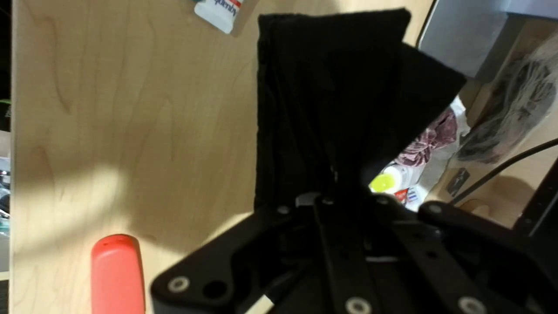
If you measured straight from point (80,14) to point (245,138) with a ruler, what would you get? 15.4 cm
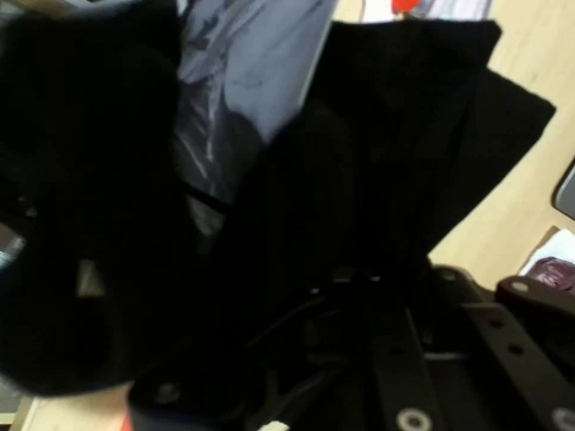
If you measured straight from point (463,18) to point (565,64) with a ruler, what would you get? 13.3 cm
